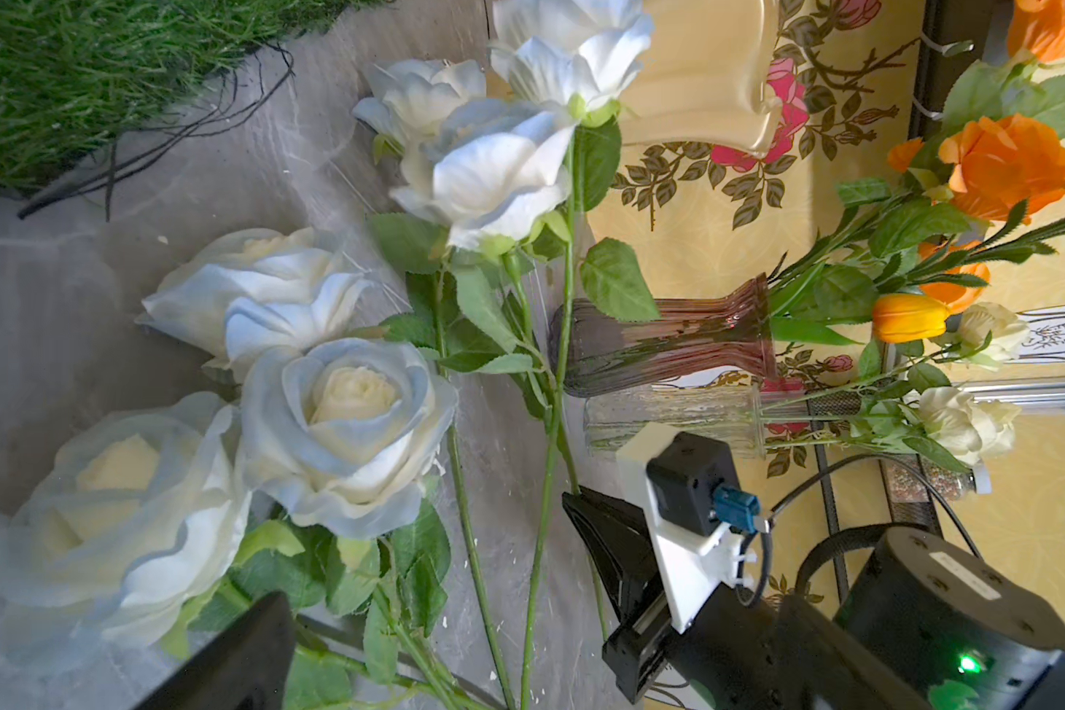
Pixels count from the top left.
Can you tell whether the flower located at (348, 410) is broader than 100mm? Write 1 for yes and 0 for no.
0

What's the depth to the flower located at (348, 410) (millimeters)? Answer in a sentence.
The z-distance from the camera to the flower located at (348, 410) is 169mm.

